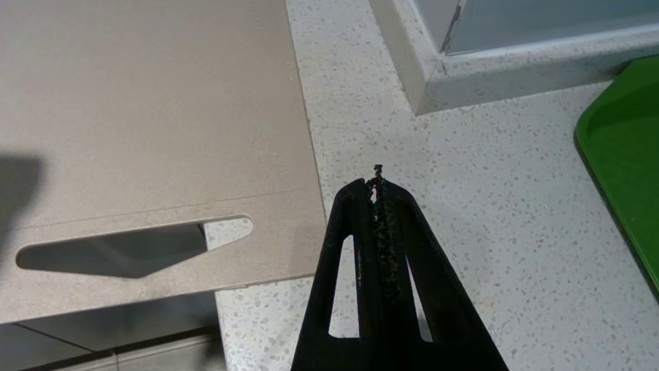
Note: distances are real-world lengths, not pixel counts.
What distance separates point 189,139 from point 645,69? Round it.
Answer: 34 centimeters
depth from camera for point 120,45
Round it.
Answer: 36 centimeters
What distance is there between point 653,203 and point 298,254? Round it.
Answer: 25 centimeters
what is distance between point 120,45 and point 219,150
Round it.
Answer: 12 centimeters
Estimate the distance from the camera to point 189,139. Round it.
Answer: 33 centimeters
In terms of distance to the camera, which is greater: point 645,69 or point 456,20?
Answer: point 645,69
Camera-to-point 219,150 range? Round it.
Answer: 33 centimeters
